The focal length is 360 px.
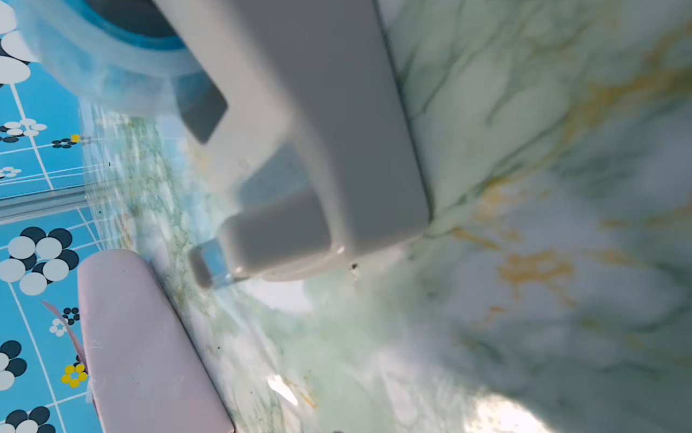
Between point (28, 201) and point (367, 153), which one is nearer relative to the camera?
point (367, 153)

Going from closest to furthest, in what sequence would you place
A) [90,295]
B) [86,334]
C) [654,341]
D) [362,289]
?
[654,341] < [362,289] < [86,334] < [90,295]

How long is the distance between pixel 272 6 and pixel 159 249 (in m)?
0.298

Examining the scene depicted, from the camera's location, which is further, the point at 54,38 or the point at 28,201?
the point at 28,201

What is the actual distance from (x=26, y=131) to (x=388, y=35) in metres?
0.729

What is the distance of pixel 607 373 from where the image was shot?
0.209 ft

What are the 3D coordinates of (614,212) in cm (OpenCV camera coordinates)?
(4.1, 0.0, 5.9)

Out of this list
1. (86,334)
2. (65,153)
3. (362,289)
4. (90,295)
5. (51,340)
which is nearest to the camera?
(362,289)

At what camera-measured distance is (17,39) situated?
41.8 centimetres

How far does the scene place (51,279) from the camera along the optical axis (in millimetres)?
758

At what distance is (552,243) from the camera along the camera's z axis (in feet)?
0.217

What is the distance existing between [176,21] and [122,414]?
0.274m

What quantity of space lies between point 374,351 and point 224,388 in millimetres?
203

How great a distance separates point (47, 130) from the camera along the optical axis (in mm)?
589

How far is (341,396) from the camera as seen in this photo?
0.133m

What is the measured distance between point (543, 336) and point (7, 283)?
3.273 feet

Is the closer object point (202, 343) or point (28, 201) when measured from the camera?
point (202, 343)

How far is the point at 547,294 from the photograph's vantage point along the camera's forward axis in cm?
6.9

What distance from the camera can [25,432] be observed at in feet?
2.177

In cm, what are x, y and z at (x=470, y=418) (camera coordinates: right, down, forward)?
(3.1, 4.7, 8.8)

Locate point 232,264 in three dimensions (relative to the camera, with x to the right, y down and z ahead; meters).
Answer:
(-0.020, 0.008, 0.064)

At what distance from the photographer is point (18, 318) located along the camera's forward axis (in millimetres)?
707
